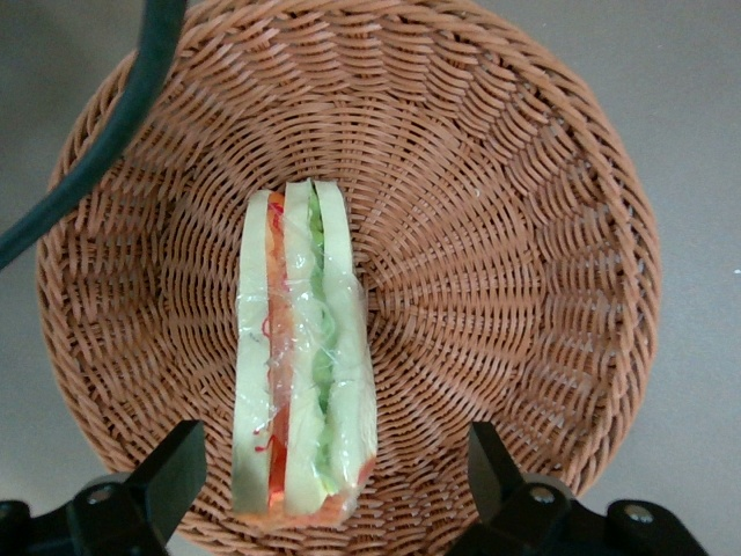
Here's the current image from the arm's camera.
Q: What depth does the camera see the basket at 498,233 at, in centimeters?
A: About 23.4 cm.
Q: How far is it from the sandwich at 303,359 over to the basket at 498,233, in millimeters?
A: Best guess: 126 mm.
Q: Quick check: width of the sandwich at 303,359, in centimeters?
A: 5.1 cm or so.
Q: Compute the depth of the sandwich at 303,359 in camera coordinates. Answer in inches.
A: Around 6.5 in.
